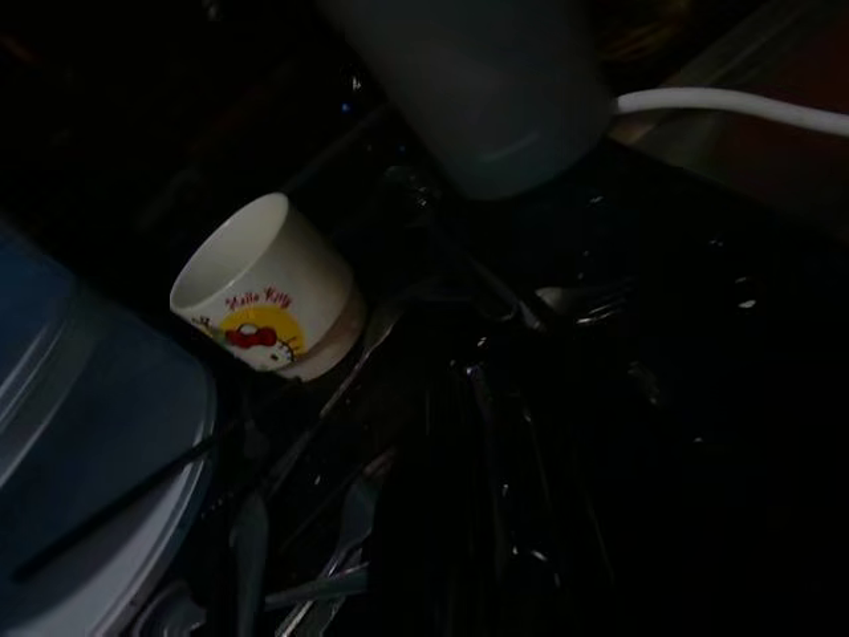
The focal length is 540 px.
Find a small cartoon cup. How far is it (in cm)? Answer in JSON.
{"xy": [259, 291], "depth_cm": 27.1}
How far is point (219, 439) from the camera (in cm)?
31.2
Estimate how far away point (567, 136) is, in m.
0.299
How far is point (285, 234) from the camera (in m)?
0.278
